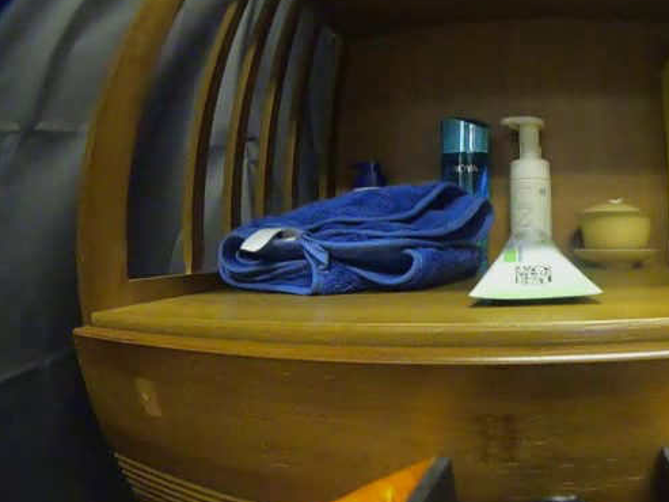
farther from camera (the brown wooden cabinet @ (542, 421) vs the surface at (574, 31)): The surface at (574, 31)
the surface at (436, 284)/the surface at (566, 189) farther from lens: The surface at (566, 189)
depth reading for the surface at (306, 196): 51.3 centimeters
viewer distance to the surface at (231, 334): 18.1 centimeters
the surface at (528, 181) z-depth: 42.1 centimeters
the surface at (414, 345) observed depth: 14.6 centimeters
